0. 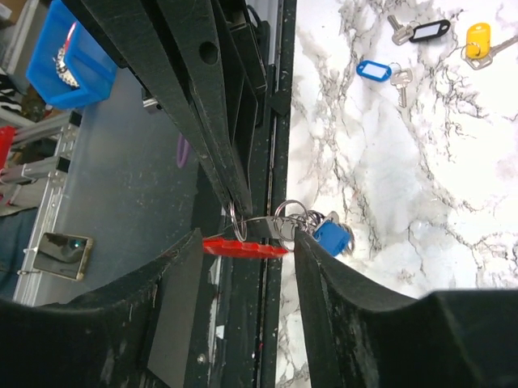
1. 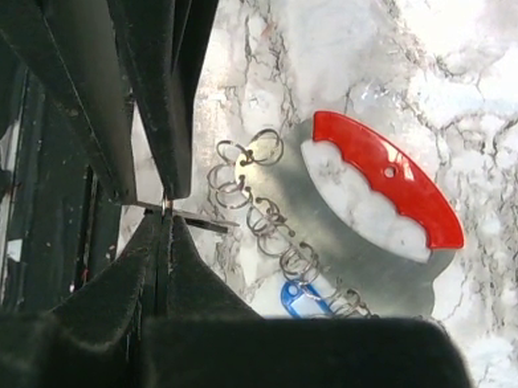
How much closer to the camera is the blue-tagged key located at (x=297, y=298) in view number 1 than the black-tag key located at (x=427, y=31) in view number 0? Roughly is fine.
52 mm
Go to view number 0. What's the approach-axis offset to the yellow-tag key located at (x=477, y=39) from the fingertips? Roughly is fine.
around 279 mm
